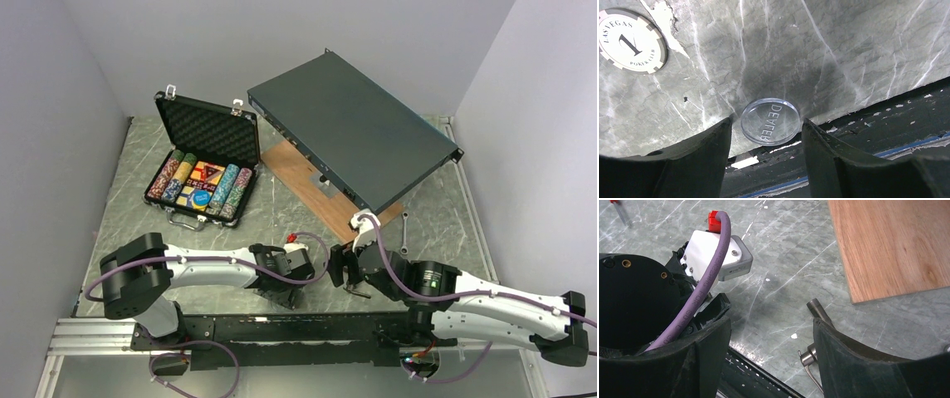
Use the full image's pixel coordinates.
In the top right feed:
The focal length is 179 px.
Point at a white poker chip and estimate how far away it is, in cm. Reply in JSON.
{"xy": [630, 41], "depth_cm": 10.6}
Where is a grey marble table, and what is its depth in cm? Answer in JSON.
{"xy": [831, 50], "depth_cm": 12.0}
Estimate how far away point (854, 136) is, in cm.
17.1
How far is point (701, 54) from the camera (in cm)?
11.6
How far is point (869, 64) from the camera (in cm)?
12.8
